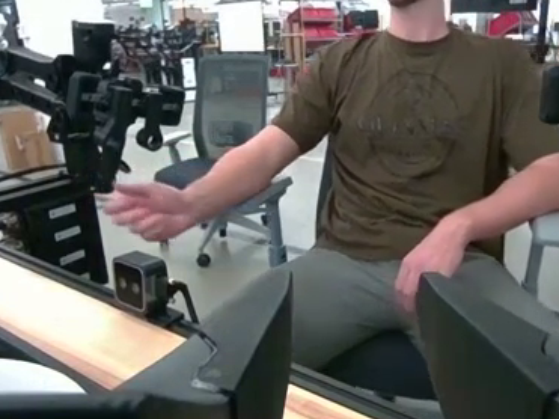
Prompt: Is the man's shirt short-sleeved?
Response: Yes, his shirt has short sleeves.

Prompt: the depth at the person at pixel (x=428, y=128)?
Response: 74.5 cm

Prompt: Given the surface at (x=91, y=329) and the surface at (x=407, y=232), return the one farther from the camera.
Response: the surface at (x=407, y=232)

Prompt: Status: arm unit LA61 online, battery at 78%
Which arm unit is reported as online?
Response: The arm unit reported online is LA61.

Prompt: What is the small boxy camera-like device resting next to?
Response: The edge of the wooden tabletop

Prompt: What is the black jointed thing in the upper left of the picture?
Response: It looks like a black robotic arm.

